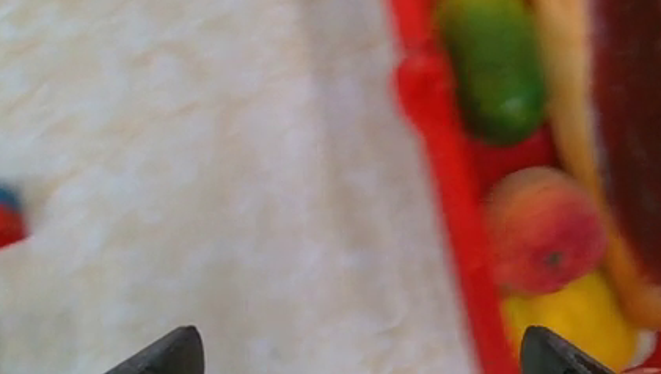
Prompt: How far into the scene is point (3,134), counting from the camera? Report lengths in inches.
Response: 21.5 inches

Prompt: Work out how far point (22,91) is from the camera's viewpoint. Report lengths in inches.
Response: 21.8 inches

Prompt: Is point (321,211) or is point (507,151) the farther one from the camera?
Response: Point (321,211)

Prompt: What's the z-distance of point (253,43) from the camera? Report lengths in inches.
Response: 21.1 inches

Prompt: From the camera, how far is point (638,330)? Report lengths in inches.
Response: 14.1 inches

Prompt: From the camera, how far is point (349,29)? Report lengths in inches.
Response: 20.7 inches

